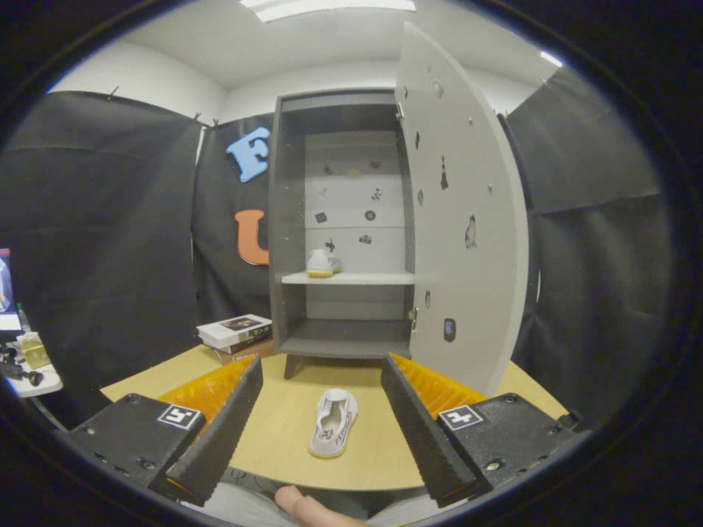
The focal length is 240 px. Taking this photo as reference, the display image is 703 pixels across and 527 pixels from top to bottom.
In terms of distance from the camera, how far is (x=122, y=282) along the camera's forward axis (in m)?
0.651

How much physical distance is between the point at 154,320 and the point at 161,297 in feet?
0.434

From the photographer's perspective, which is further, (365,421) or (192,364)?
(192,364)

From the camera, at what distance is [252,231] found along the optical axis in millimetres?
1041

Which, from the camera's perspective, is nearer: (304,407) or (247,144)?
(304,407)

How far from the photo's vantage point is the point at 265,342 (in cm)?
72.7

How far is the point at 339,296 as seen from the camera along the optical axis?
0.789m

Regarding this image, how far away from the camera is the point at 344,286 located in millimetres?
784

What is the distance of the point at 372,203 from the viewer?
31.70 inches

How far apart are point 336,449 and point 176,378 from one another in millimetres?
504

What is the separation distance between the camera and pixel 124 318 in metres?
0.638

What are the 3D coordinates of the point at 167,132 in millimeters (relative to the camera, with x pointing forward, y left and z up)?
(789, 925, 830)

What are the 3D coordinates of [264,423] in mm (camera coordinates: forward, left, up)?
(375, 170, -390)

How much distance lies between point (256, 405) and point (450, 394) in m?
0.527

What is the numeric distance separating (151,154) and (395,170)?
113.6 centimetres

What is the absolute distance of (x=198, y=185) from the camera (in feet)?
3.407

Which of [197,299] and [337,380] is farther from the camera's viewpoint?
[197,299]

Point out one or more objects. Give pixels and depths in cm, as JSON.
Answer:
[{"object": "grey shoe cabinet", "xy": [290, 219], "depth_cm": 66.5}, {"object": "wooden table", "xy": [275, 432], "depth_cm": 35.2}]
